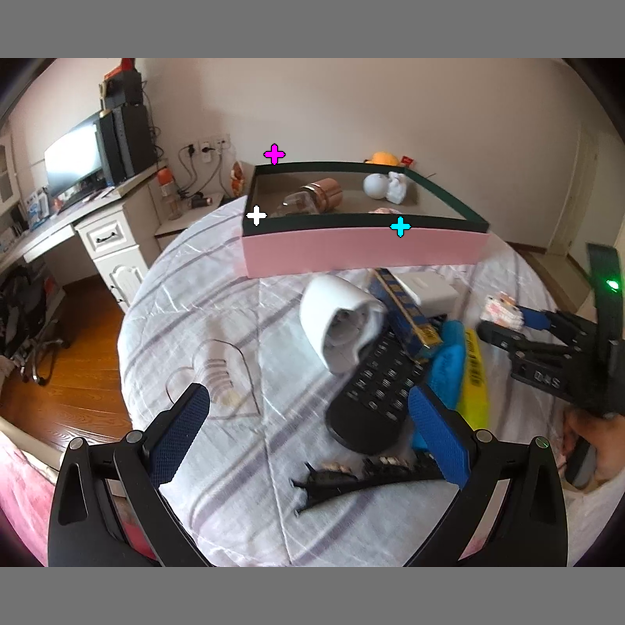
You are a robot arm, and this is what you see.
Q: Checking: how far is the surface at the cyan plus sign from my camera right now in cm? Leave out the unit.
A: 20.7
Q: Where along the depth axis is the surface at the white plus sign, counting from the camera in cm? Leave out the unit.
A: 31.0
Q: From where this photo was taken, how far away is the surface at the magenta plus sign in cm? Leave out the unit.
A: 107.6
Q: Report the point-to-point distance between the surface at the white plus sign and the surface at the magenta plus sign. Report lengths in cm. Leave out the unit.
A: 106.0
